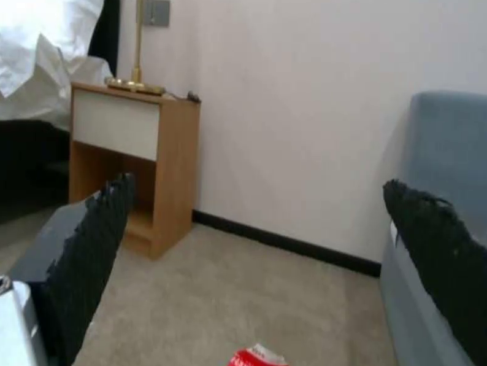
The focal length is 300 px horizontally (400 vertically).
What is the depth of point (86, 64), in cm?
127.2
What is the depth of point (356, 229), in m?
1.253
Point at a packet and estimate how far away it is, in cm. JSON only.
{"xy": [257, 362], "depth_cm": 71.5}
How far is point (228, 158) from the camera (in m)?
1.380
